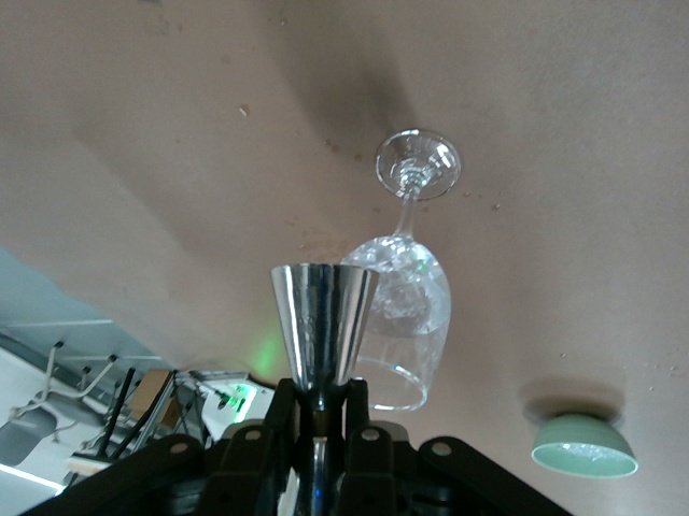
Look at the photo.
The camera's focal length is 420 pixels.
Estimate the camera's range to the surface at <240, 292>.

The distance from the camera to the surface at <240, 292> is 22.4 inches.

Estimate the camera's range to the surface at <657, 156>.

The distance from the camera to the surface at <657, 156> is 11.5 inches.

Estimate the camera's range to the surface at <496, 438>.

The distance from the camera to the surface at <496, 438> is 29.7 inches.

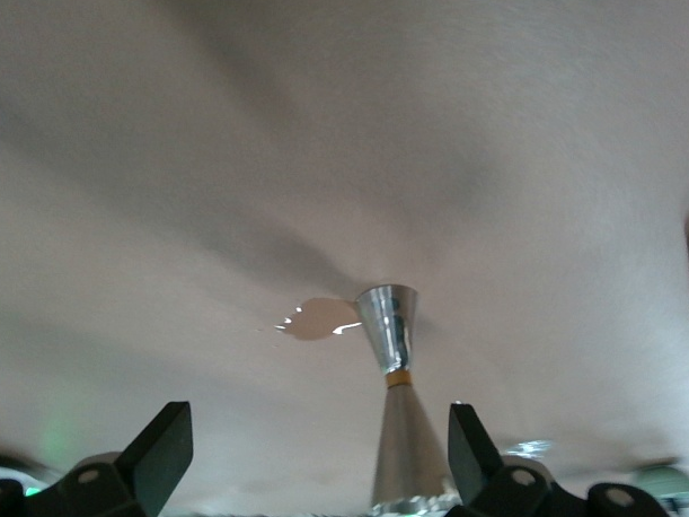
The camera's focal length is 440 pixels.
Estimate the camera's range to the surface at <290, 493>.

The distance from the camera to the surface at <290, 493> is 30.7 inches.

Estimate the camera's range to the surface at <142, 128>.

The distance from the camera to the surface at <142, 128> is 6.3 inches.

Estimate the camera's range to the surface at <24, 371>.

The distance from the camera to the surface at <24, 371> is 12.1 inches.

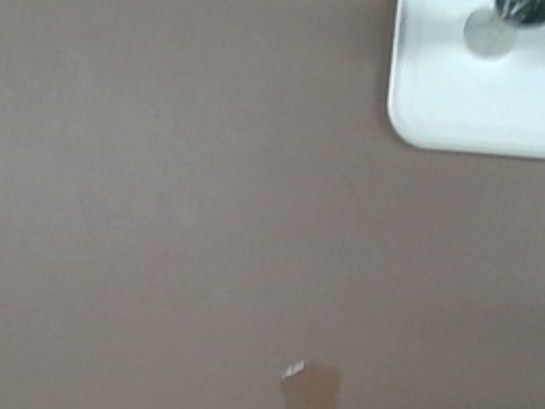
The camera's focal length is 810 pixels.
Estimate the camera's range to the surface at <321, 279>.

The distance from the camera to the surface at <321, 279> is 25.4 inches.

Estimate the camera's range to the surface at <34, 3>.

The distance from the camera to the surface at <34, 3> is 26.0 inches.

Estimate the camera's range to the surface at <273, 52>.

The distance from the camera to the surface at <273, 52> is 25.7 inches.

